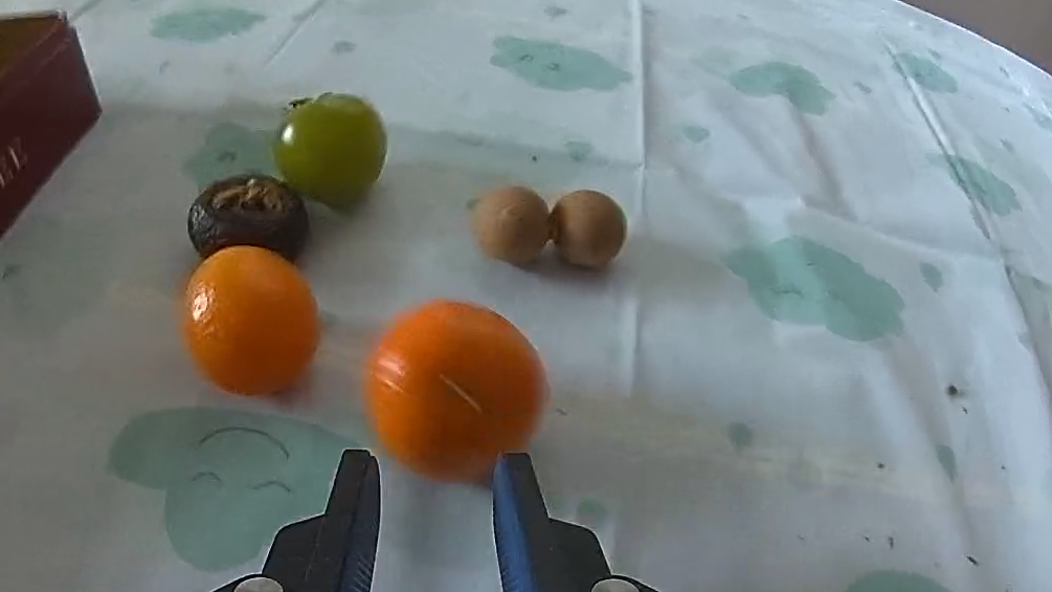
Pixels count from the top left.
Query: If the fingers spread to 2 cm, is the green fruit at (333, 143) too wide for them? Yes or no?
Result: Yes
Query: left or right: which way should the green fruit at (333, 143) move to be centred horizontally in the shot?
Result: right
Query: Going from the green fruit at (333, 143) to the dark dried fruit at (246, 210), what are the camera-frame left/right, up/down and forward/back distances? I need it in centimeters. Positive means right and up and forward.
Result: -2.4, -2.2, -0.9
